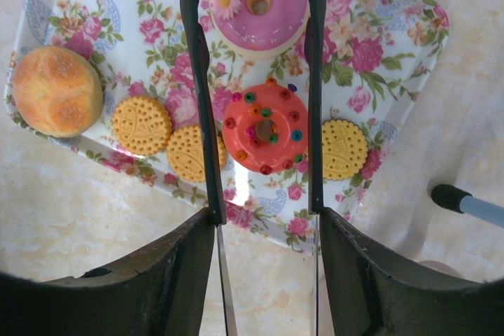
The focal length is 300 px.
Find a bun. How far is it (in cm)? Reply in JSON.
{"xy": [55, 80], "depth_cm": 21.2}
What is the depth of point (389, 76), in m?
0.23
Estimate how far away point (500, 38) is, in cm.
22.6
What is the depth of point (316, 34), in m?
0.14
